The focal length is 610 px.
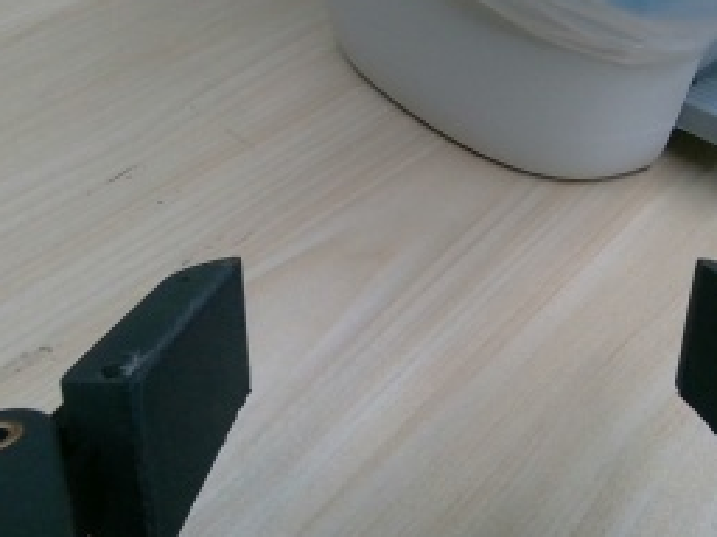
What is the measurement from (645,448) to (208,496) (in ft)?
0.367

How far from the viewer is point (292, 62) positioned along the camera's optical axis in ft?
0.926

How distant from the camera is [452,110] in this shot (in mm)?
219

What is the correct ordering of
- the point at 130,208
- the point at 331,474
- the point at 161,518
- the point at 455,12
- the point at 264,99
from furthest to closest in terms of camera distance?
the point at 264,99 > the point at 130,208 > the point at 455,12 > the point at 331,474 > the point at 161,518

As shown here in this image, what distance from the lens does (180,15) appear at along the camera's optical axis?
0.324 meters

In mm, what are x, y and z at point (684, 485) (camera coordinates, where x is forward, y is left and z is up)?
(143, -80, -53)

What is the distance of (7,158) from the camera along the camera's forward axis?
0.854 feet

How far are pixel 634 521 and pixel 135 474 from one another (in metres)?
0.120

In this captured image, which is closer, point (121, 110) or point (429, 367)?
point (429, 367)

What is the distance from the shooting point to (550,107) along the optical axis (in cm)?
18.7

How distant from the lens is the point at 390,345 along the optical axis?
180mm

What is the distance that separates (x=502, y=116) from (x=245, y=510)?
5.63 inches

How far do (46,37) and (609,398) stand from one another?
0.320 metres

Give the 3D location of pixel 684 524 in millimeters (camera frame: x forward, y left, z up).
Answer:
(138, -77, -61)

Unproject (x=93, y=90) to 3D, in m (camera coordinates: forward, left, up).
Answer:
(0.285, 0.119, 0.081)

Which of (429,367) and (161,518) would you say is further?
(429,367)

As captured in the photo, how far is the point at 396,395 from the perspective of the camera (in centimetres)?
16.9

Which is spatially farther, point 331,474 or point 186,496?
point 331,474

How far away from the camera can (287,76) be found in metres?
0.275

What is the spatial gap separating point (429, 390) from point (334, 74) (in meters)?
0.163

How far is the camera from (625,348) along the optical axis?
0.169m

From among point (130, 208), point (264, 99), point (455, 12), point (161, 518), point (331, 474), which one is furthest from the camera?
point (264, 99)

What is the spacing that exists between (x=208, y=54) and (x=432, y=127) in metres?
0.126
